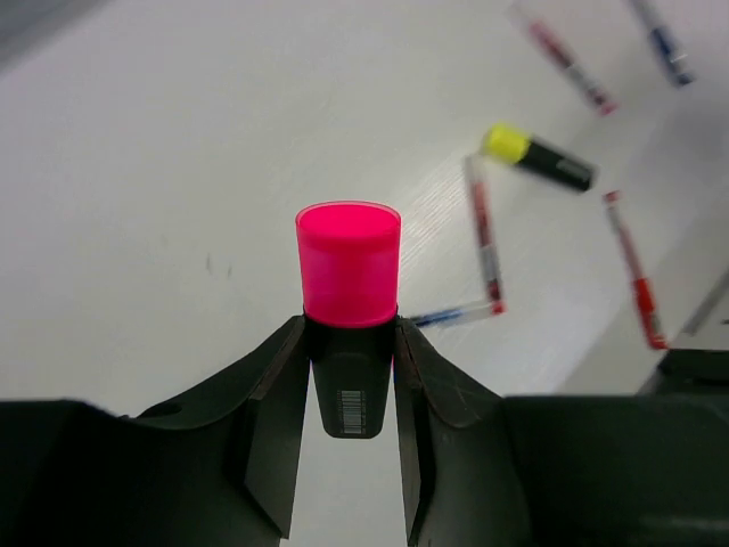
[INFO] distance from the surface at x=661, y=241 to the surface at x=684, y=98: 15.5 centimeters
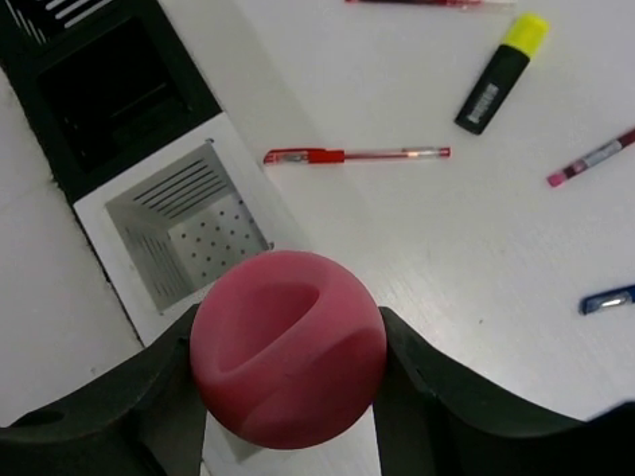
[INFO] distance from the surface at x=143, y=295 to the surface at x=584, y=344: 31.9 centimeters
